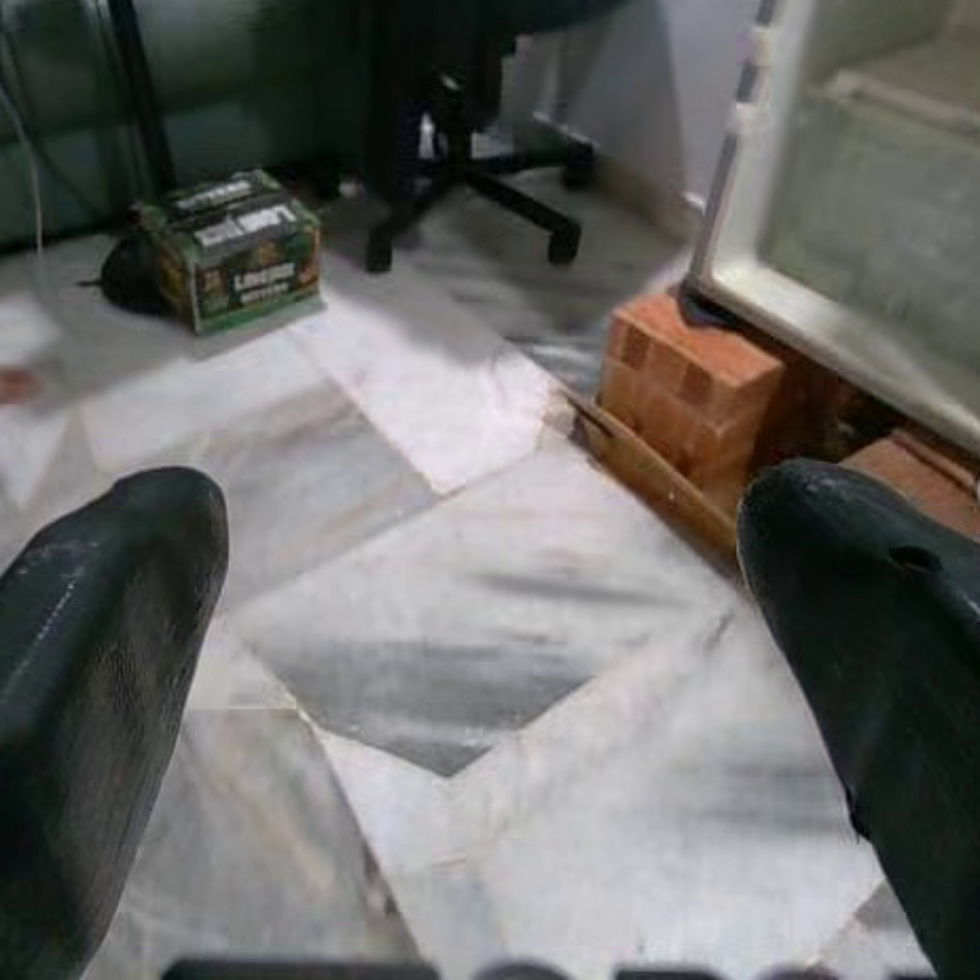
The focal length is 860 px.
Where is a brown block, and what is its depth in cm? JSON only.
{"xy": [720, 375], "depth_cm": 98.9}
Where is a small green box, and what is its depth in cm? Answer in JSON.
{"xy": [236, 240], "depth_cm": 126.7}
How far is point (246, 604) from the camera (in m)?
0.980
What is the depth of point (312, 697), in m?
0.900
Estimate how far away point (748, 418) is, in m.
1.032
